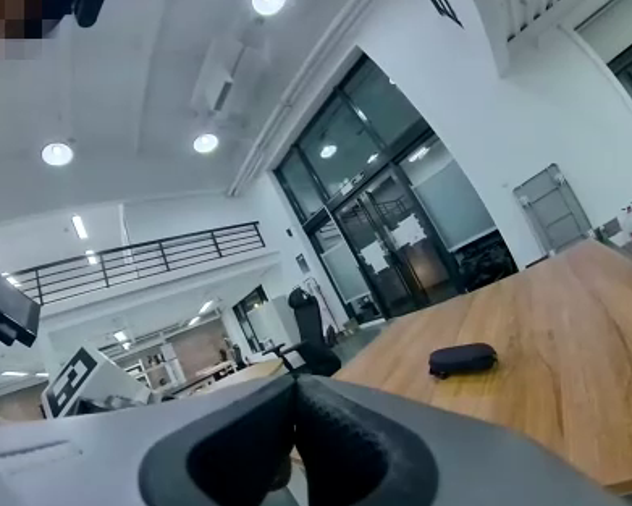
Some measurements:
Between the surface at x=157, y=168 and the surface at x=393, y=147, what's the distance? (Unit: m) 5.03m
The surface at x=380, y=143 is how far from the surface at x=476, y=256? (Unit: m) 2.31m
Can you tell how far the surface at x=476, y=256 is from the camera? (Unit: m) 3.09m
